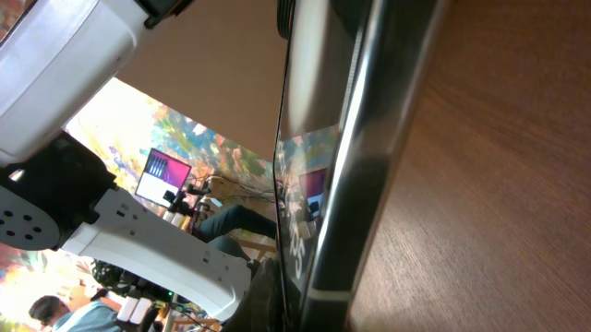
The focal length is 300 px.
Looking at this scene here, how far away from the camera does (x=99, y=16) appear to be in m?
0.195

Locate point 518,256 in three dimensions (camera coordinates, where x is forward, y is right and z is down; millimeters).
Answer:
(275, 209, 85)

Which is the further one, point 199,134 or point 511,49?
point 199,134

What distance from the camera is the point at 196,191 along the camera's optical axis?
7.073ft

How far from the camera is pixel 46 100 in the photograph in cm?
21.9

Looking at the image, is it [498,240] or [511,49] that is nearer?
[498,240]

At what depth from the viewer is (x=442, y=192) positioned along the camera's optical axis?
382 mm

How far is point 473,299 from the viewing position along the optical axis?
0.292m

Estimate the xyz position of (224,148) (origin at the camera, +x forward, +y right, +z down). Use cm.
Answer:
(248.7, -56.3, -13.3)

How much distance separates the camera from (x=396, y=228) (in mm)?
425

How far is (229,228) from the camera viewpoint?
178.5 cm

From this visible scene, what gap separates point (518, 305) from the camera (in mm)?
258

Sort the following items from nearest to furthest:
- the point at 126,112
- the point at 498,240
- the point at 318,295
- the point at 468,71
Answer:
the point at 318,295, the point at 498,240, the point at 468,71, the point at 126,112

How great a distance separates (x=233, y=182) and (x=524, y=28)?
227.8 cm

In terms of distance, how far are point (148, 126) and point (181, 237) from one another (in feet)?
7.368

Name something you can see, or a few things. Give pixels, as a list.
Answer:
- phone (360, 138)

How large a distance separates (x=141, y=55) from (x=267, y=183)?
76.52 inches

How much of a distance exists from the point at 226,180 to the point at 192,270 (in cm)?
216.2
